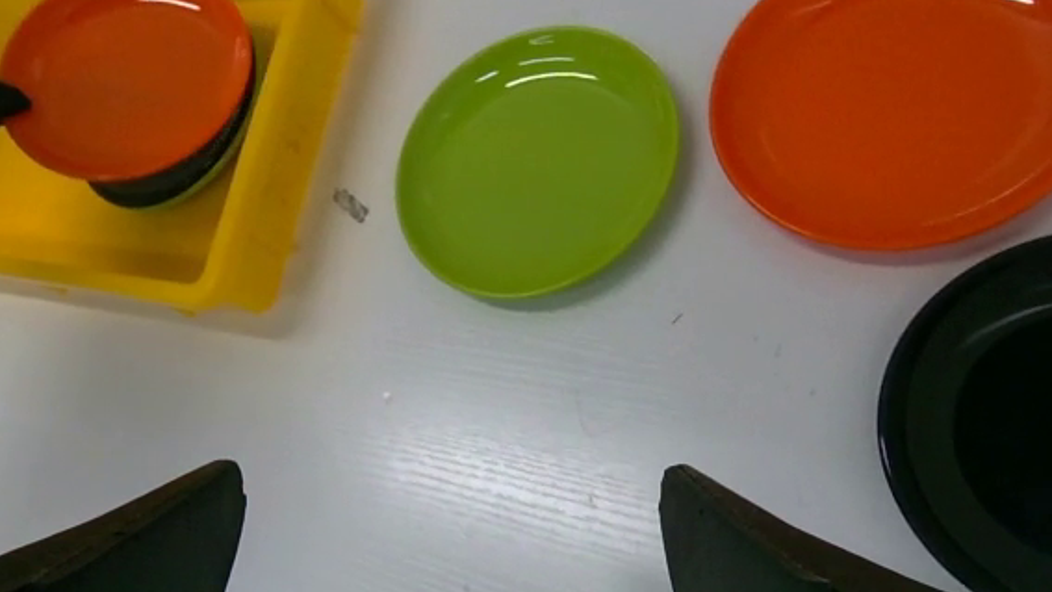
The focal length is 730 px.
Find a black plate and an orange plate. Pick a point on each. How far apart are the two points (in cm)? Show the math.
Black plate: at (965, 418), depth ~ 27.3 cm
Orange plate: at (132, 58), depth ~ 44.4 cm
Offset across the image ~ 45.1 cm
Depth offset = 44.4 - 27.3 = 17.1 cm
Distance = sqrt(offset across the image**2 + depth offset**2) = sqrt(45.1**2 + 17.1**2) = 48.2 cm
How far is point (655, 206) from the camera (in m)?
0.34
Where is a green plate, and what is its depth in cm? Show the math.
Location: (537, 167)
Opposite edges: (431, 270), (645, 56)
Size in pixels = sqrt((645 - 431)**2 + (270 - 56)**2) = 303 px
Actual size ~ 14.9 cm
Distance from the camera = focal length * actual size / size in pixels = 730 * 14.9 / 303 = 35.9 cm
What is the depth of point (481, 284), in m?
0.37
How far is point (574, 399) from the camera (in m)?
0.35
